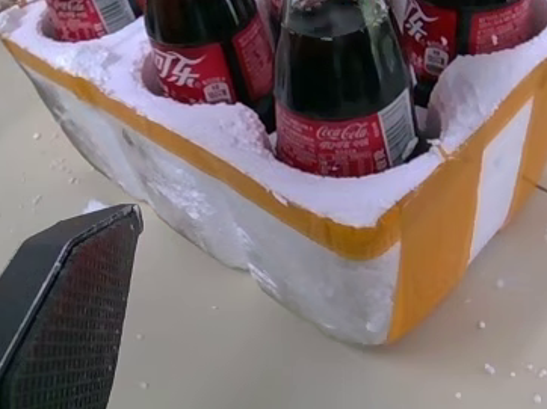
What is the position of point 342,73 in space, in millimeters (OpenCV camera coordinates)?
(21, -40, 181)

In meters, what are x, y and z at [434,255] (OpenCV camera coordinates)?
(0.060, 0.019, 0.226)

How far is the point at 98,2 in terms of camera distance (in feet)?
0.915

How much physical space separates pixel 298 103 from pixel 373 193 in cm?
3.8

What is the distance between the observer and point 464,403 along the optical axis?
24.4cm

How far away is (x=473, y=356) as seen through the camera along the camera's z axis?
25.6 centimetres

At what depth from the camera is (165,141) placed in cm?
23.4

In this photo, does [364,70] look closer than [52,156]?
Yes

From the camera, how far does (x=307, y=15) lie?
0.583ft

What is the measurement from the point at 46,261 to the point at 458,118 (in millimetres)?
163

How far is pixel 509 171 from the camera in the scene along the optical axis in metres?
0.246

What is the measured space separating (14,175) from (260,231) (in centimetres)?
23.0

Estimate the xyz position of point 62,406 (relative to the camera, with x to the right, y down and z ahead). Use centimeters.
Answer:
(-2.5, 2.4, 6.9)

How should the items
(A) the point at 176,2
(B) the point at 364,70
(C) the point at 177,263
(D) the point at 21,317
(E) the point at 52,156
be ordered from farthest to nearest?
1. (E) the point at 52,156
2. (C) the point at 177,263
3. (A) the point at 176,2
4. (B) the point at 364,70
5. (D) the point at 21,317

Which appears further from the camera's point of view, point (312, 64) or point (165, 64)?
point (165, 64)

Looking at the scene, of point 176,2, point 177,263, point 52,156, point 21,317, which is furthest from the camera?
point 52,156

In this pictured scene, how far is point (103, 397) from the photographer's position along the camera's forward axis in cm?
8.2

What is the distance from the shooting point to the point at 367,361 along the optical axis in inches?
10.26

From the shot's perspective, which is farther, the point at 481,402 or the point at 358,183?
the point at 481,402

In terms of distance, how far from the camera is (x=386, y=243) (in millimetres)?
188

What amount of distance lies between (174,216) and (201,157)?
0.275 ft

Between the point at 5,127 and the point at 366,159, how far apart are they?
0.323 meters

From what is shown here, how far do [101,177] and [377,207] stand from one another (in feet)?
0.744
